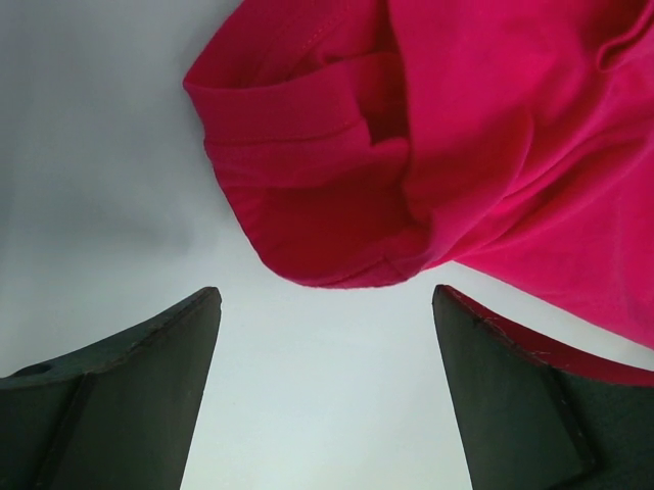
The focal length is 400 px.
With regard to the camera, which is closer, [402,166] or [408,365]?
[402,166]

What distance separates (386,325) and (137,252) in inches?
5.51

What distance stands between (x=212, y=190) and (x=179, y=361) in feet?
0.24

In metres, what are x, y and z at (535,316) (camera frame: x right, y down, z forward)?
(0.149, 0.050, 0.287)

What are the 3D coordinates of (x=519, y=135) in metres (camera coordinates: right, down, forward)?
(0.083, -0.050, 0.175)

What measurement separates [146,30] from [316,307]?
13.9 cm

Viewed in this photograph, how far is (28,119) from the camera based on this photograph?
12.6 centimetres

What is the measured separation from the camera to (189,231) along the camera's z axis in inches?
6.41

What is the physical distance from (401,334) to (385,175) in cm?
12.1

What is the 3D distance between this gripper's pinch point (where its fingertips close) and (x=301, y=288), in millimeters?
51

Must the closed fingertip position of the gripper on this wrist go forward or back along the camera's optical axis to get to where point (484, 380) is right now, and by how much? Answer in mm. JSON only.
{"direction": "back", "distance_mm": 47}

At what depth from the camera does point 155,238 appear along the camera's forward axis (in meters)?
0.16

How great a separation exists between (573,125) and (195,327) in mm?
187

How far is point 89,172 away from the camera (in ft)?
0.46

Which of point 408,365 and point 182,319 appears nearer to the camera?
point 182,319

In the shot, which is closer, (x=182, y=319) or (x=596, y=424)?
(x=596, y=424)

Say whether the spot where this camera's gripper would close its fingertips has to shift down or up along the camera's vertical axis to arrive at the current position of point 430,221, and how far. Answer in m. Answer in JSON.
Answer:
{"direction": "up", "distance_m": 0.028}

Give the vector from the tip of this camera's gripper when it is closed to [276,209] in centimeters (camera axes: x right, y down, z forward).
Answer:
(-2.0, -3.3, 0.9)

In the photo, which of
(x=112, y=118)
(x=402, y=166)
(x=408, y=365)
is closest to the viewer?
(x=112, y=118)

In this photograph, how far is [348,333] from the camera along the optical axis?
22.6cm

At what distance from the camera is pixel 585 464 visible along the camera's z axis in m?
0.07

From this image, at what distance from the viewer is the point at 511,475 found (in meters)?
0.09

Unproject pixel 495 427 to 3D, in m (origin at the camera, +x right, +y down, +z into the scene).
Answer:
(0.040, 0.044, 0.096)

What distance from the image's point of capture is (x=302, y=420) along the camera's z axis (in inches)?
9.79

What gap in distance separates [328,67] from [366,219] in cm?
5.8

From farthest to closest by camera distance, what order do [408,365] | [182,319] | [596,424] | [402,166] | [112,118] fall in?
[408,365] → [402,166] → [112,118] → [182,319] → [596,424]

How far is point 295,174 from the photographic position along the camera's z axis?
146 mm
